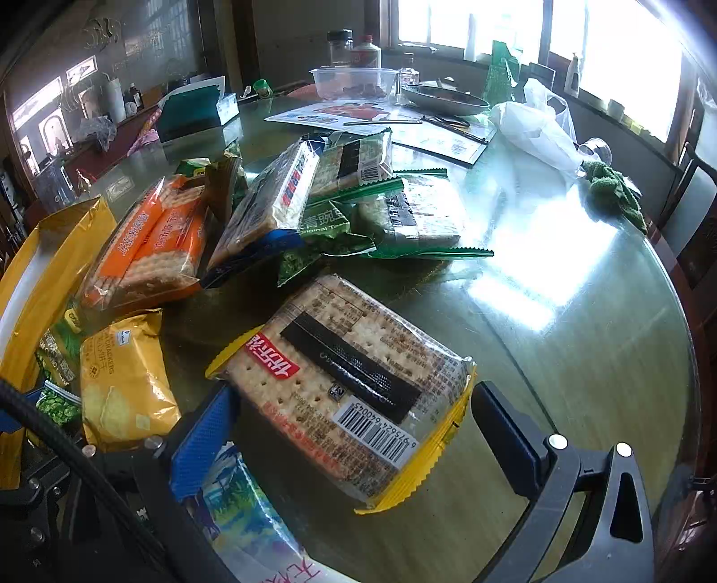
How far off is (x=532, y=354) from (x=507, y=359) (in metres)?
0.02

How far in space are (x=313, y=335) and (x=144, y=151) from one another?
616mm

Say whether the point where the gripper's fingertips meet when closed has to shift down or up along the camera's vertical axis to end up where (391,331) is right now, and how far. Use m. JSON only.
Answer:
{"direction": "up", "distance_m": 0.025}

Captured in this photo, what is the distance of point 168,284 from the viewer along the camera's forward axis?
132 mm

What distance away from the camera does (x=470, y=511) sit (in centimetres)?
9.9

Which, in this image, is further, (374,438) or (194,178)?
(194,178)

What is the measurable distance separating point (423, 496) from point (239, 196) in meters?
0.21

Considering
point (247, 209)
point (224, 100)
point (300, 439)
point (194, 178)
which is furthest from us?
point (224, 100)

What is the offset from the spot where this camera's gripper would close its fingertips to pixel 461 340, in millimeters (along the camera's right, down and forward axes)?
(63, -14, 26)

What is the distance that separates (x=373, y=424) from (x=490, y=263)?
155 millimetres

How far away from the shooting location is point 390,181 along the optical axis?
0.15 m

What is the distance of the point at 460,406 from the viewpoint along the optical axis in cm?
9.9

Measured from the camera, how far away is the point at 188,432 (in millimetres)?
68

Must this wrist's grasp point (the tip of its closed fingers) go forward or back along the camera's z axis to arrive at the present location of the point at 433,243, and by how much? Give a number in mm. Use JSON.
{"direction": "forward", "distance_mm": 22}

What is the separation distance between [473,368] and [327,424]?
0.06m

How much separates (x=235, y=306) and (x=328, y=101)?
1.517 feet

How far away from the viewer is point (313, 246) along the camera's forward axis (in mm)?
137

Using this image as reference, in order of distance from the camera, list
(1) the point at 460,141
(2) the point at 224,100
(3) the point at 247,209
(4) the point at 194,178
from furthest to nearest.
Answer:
(2) the point at 224,100 > (1) the point at 460,141 > (4) the point at 194,178 > (3) the point at 247,209

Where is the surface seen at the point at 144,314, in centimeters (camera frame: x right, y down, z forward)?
(-11.2, 0.6, 11.6)

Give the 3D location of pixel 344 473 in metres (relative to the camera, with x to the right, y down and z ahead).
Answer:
(-0.003, 0.056, 0.079)

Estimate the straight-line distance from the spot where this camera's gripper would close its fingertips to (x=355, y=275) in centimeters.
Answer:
6.6

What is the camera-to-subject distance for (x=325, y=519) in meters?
0.10

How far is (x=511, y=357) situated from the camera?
147 millimetres

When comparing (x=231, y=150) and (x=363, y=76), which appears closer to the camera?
(x=231, y=150)

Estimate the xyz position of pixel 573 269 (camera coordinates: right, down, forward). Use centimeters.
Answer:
(19.1, -2.9, 18.5)

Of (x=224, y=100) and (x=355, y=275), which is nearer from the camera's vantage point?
(x=355, y=275)

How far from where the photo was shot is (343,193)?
157 millimetres
